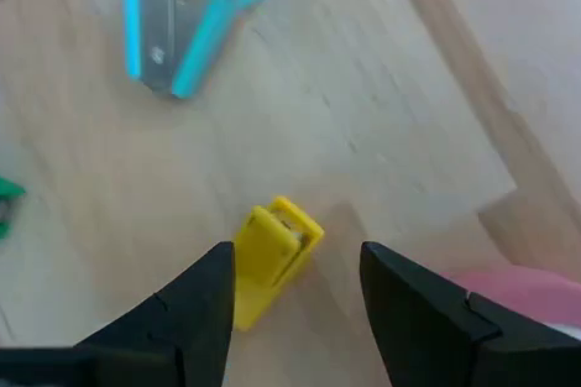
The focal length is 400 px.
Work out how far the gripper fingertips are from the small yellow stapler. Use inches.
0.5 inches
